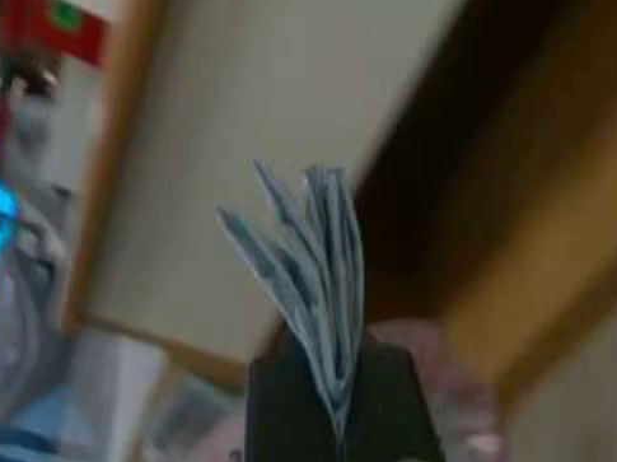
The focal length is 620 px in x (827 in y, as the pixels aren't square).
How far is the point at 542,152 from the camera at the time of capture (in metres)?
0.593

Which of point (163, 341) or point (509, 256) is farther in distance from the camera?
point (509, 256)

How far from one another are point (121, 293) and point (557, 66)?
1.401 ft

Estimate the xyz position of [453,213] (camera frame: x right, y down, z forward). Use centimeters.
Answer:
(15.9, -1.4, 69.2)

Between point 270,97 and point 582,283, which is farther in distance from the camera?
point 582,283

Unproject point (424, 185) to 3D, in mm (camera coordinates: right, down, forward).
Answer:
(139, -41, 759)

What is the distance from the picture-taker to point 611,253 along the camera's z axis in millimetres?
501

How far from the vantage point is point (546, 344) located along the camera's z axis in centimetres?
55.5

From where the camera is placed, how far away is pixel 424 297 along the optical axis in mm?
686

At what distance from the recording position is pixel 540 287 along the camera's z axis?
1.834ft

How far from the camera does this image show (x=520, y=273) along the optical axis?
22.99 inches

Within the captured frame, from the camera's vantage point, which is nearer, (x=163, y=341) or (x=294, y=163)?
(x=294, y=163)

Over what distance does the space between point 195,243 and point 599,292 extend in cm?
33.4

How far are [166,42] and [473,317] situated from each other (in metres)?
0.409

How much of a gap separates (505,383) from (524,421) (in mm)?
65

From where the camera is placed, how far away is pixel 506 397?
60.8 cm

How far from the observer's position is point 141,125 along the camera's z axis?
357 millimetres
